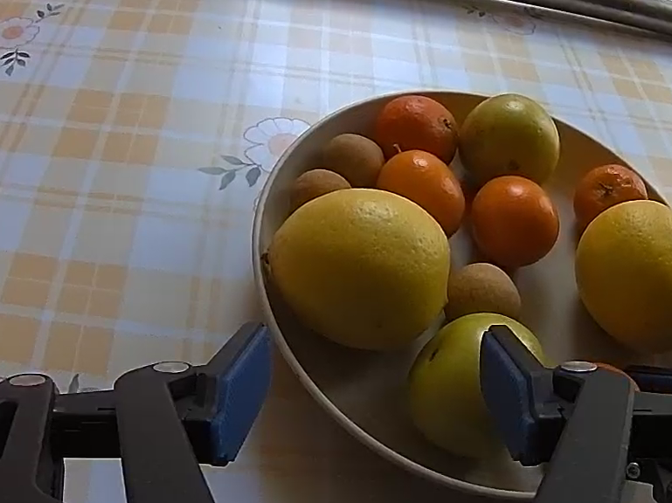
The breadth of the yellow-green round fruit at (357, 261) is about 0.057 m.
To grasp the orange at (513, 213), the gripper must open about 0.036 m.
The distance of the orange at (513, 213) from the yellow-green round fruit at (357, 261) is about 0.082 m.
The bowl at (357, 387) sits 0.214 m from the camera.
Comparing how far the orange at (513, 213) and the yellow-green round fruit at (357, 261) are from the camera, the nearer is the yellow-green round fruit.
